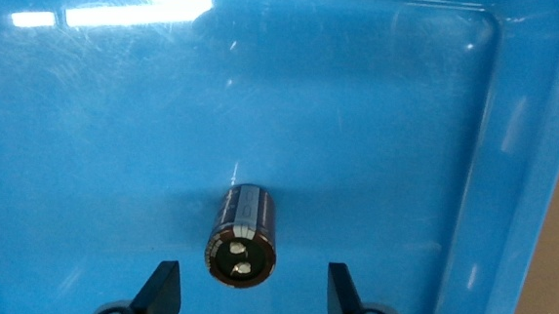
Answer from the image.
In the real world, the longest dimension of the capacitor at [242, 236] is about 5.1 cm.
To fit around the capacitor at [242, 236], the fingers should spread 2.7 cm.
